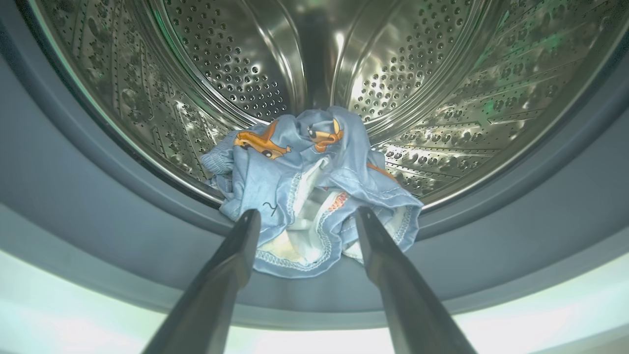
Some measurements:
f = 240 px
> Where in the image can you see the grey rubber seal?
98,197
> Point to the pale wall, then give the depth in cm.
Not in frame
